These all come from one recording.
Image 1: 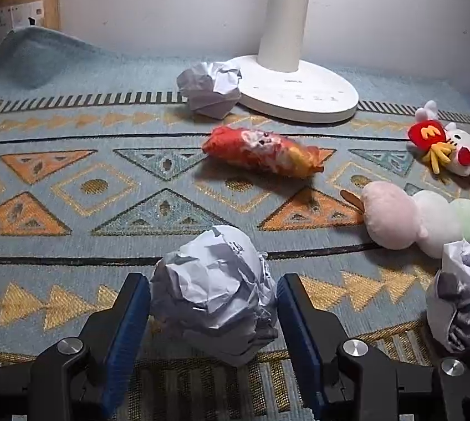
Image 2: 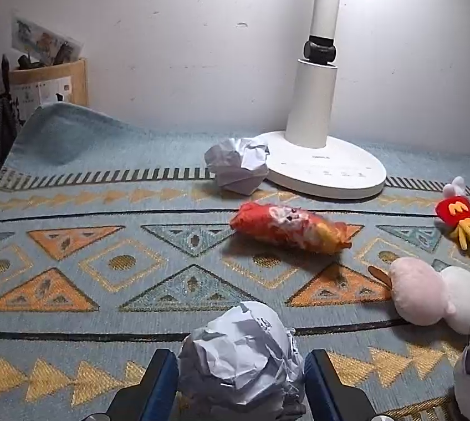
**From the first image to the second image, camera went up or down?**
up

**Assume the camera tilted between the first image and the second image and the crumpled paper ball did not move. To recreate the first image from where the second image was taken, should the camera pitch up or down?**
down

